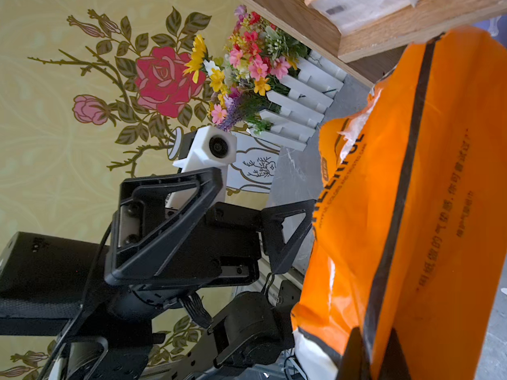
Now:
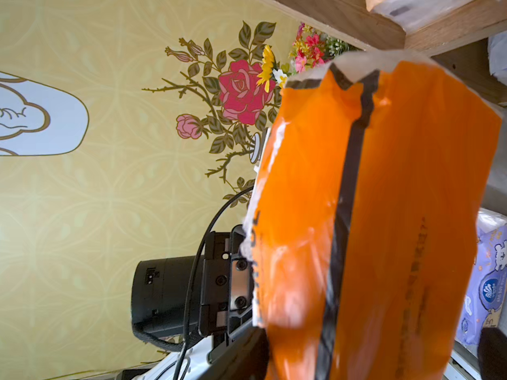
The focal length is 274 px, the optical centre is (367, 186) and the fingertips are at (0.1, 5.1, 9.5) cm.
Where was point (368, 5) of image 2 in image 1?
out of view
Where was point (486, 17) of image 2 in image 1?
[407, 25]
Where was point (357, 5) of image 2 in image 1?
out of view
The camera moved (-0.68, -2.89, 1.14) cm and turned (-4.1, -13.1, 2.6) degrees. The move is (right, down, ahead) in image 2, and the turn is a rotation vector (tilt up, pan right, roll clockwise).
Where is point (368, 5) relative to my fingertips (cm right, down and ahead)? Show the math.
Same point in image 1: out of view, so can't triangulate
Depth ≈ 20.6 cm
Right of the camera ≈ 0.0 cm
Down from the camera ≈ -12.8 cm
Offset = (right, down, depth) - fingertips = (0.0, -12.8, 20.6) - (0.1, 5.1, 9.5) = (-0.1, -17.9, 11.1) cm
Between the fingers? no
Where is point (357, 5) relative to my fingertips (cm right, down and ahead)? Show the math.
Same point in image 1: out of view, so can't triangulate
Depth ≈ 21.0 cm
Right of the camera ≈ -0.8 cm
Down from the camera ≈ -13.0 cm
Offset = (right, down, depth) - fingertips = (-0.8, -13.0, 21.0) - (0.1, 5.1, 9.5) = (-0.9, -18.1, 11.5) cm
Between the fingers? no
